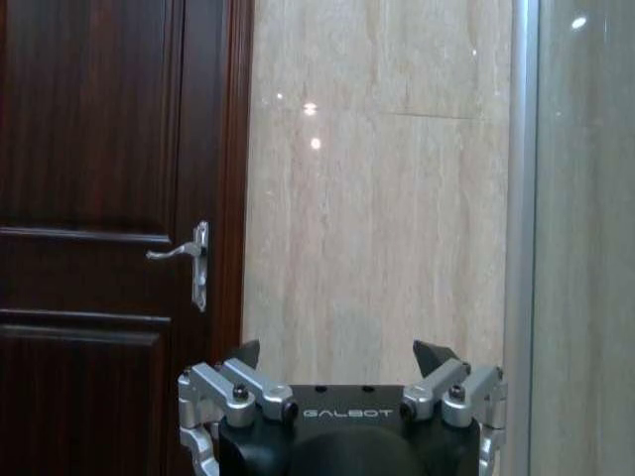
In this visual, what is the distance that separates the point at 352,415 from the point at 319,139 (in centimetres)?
53.8

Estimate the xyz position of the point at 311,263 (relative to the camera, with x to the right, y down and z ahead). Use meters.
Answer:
(-0.019, 0.029, 0.621)

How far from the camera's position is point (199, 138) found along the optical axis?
2.386ft

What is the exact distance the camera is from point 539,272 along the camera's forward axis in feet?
1.88

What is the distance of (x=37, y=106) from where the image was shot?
0.74 metres

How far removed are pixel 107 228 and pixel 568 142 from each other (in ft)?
3.11

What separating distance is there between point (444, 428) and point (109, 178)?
82.3 cm

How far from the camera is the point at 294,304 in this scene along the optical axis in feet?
2.03

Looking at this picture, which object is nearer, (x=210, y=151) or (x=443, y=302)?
(x=443, y=302)

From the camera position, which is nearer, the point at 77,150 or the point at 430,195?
the point at 430,195

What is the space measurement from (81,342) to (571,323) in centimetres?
99.8

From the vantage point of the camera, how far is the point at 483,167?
621mm

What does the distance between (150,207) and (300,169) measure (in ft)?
1.20

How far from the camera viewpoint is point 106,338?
0.72 m

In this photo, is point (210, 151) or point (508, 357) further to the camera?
point (210, 151)

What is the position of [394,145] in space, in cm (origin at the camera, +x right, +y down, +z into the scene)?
(14.2, -14.2, 62.3)

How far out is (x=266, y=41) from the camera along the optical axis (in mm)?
630

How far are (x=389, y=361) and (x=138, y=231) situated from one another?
0.59m

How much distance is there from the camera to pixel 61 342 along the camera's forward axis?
2.375 feet

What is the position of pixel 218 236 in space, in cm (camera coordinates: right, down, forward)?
(-19.4, -0.9, 60.9)

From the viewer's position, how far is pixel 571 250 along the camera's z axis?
0.57m
